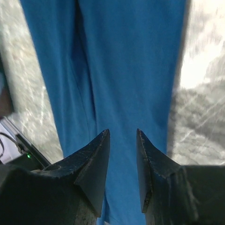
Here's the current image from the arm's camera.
deeper object, the cloth at [125, 56] vs the spot at pixel [192, 182]:
The cloth at [125, 56].
distance the cloth at [125, 56] to the spot at pixel [217, 20]:
79 millimeters.
the spot at pixel [184, 38] to the spot at pixel [152, 155] straight line:
89 millimeters.
distance from camera to the spot at pixel [217, 20]:
109 millimeters.
the spot at pixel [184, 38] distance to camera:
127 millimeters.
measured depth of the spot at pixel [155, 89]:
156 millimeters.
the spot at pixel [152, 155]-the spot at pixel [66, 133] closer to camera:
The spot at pixel [152, 155].
the spot at pixel [26, 56] z distance from camera:
326 millimeters.
